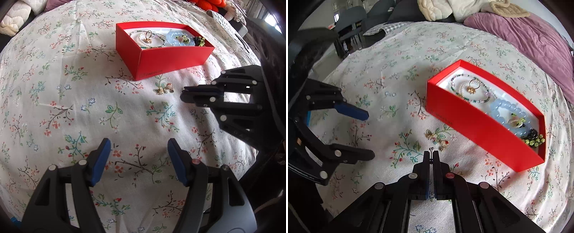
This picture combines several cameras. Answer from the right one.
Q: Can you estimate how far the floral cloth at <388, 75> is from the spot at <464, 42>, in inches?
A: 11.3 in
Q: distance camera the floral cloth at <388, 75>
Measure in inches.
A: 8.3 in
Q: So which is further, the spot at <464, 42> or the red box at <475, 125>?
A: The spot at <464, 42>
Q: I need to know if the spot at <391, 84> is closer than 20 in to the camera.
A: Yes
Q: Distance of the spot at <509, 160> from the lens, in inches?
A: 4.7 in
